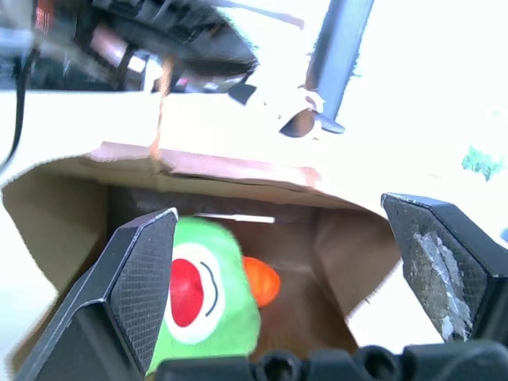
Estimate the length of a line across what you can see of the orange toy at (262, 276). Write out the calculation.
Physical size ≈ 3.5 cm
Edge pixels: (257, 259), (271, 302)
Apparent size = sqrt((271 - 257)^2 + (302 - 259)^2) = 45 px
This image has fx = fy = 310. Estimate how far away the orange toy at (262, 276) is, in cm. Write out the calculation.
Distance from the camera = focal length * physical size / apparent size = 310 * 3.5 / 45 = 24.1 cm
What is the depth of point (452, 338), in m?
0.070
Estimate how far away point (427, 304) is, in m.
0.078
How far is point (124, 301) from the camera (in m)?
0.065
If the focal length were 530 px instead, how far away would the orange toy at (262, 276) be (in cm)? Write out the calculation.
Distance from the camera = focal length * physical size / apparent size = 530 * 3.5 / 45 = 41.2 cm
